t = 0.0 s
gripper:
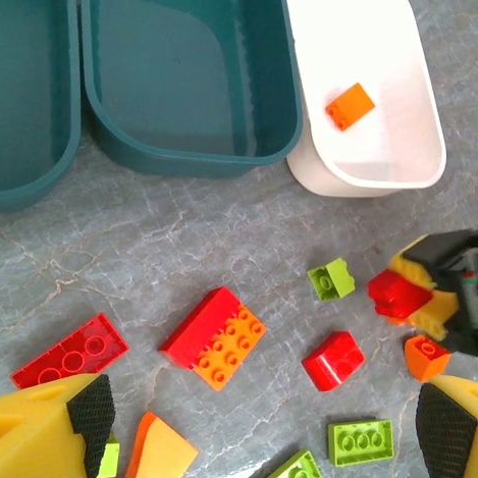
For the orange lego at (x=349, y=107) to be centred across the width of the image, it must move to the left.
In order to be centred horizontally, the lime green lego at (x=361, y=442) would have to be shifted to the left.
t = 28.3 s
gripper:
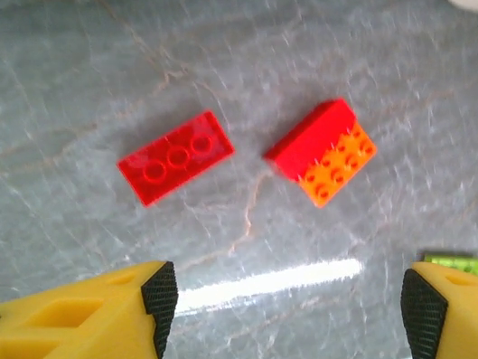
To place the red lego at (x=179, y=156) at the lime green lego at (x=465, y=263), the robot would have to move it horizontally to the right in the image.
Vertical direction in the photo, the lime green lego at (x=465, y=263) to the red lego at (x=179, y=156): up.
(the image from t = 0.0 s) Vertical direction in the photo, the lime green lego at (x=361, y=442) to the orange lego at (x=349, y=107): up.
